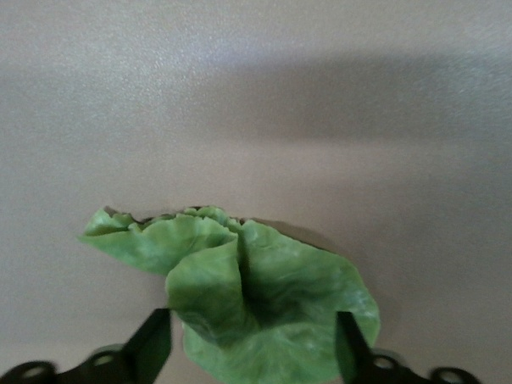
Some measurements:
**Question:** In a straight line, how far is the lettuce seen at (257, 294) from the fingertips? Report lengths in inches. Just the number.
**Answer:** 1.0

